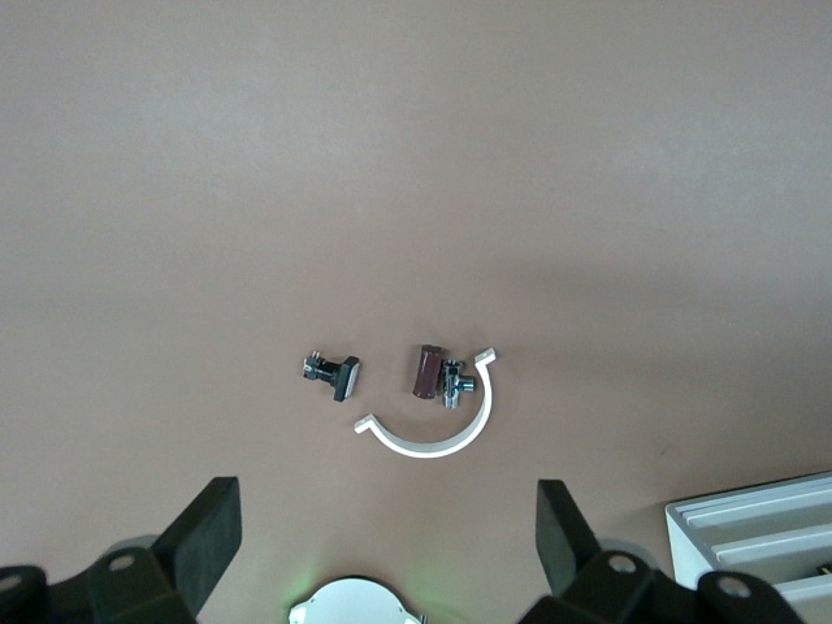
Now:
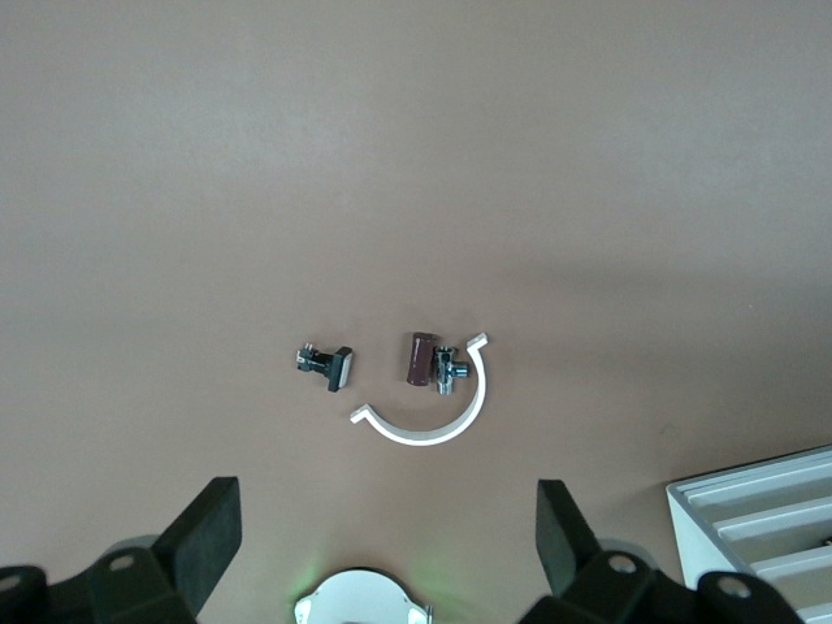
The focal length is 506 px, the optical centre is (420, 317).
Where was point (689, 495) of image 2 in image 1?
[688, 517]
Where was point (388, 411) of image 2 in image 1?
[392, 422]
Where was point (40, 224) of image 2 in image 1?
[49, 220]
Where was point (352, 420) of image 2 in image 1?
[357, 430]
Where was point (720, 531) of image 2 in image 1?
[718, 554]
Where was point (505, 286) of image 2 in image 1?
[515, 302]
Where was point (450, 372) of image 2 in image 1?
[457, 386]
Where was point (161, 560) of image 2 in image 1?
on the gripper
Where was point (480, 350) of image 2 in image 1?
[488, 365]
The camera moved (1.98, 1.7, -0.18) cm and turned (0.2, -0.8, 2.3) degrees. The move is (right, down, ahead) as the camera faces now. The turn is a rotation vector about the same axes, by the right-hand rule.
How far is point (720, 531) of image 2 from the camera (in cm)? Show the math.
In image 1: (718, 554)
Lens distortion: small
With the camera's turn undone = (718, 554) rotated by (-0.2, 0.8, -2.3) degrees = (738, 546)
Parallax in x = 738 - 720 = 18 px
Pixels from centre = 738 - 420 = 318 px
Depth = (focal length * move right - pixels from centre * move ahead) / parallax = (506 * 1.98 - 318 * (-0.18)) / 18 = (1001.88 - (-57.24)) / 18 = 1059.12 / 18 = 58.8 cm
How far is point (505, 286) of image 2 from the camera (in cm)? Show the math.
In image 1: (515, 302)
Lens distortion: small
With the camera's turn undone = (515, 302) rotated by (-0.2, 0.8, -2.3) degrees = (522, 300)
Parallax in x = 522 - 505 = 17 px
Pixels from centre = 522 - 420 = 102 px
Depth = (focal length * move right - pixels from centre * move ahead) / parallax = (506 * 1.98 - 102 * (-0.18)) / 17 = (1001.88 - (-18.36)) / 17 = 1020.24 / 17 = 60.0 cm
